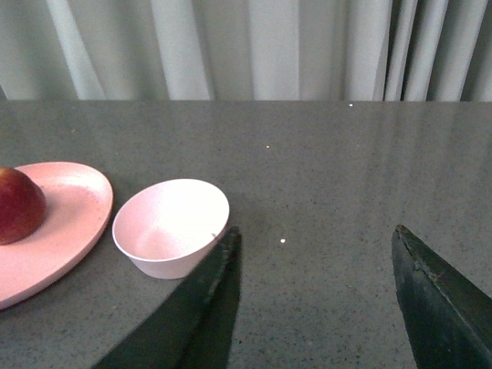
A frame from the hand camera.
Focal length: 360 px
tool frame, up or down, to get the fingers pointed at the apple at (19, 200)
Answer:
down
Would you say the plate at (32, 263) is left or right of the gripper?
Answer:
left
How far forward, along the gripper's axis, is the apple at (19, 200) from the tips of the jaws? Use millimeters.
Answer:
238 mm
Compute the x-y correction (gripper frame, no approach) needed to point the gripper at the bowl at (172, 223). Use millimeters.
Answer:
left by 145 mm, down by 217 mm
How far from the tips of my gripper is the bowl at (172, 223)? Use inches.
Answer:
14.4 in
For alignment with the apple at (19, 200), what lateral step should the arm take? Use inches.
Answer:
left by 11.9 in
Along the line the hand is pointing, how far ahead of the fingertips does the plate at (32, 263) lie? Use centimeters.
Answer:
19.5 cm
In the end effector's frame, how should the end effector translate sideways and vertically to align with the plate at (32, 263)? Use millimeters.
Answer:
left by 278 mm, down by 221 mm
